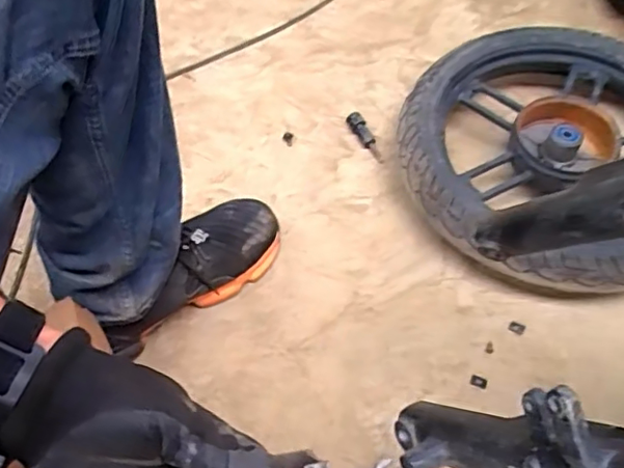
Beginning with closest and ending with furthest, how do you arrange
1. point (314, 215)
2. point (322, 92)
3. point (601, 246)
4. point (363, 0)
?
point (601, 246), point (314, 215), point (322, 92), point (363, 0)

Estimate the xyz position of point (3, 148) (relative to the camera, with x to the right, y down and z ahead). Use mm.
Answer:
(-166, -46, 326)

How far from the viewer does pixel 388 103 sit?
85.6 centimetres

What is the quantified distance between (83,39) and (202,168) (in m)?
0.476

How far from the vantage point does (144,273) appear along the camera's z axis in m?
0.556

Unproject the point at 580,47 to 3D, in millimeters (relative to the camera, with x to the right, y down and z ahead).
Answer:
(354, -245, 820)

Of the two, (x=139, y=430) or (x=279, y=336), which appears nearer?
(x=139, y=430)

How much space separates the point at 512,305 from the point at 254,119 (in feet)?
1.388

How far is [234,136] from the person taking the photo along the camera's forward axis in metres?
0.837

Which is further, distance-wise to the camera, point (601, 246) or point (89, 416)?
point (601, 246)

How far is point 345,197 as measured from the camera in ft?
2.528

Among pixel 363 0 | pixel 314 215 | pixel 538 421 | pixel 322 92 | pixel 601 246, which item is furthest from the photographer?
pixel 363 0

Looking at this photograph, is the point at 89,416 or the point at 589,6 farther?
the point at 589,6

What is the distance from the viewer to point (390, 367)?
649 mm

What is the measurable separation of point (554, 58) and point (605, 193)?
56.6 cm

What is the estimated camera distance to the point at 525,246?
0.378m

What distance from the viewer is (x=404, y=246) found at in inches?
28.97

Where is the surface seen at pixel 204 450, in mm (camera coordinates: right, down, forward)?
(-53, 106, 289)

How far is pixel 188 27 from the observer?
0.962 metres

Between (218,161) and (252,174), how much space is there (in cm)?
5.2

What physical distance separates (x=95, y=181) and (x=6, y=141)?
0.378ft

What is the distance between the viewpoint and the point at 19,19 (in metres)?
0.293

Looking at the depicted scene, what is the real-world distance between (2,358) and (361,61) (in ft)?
2.407
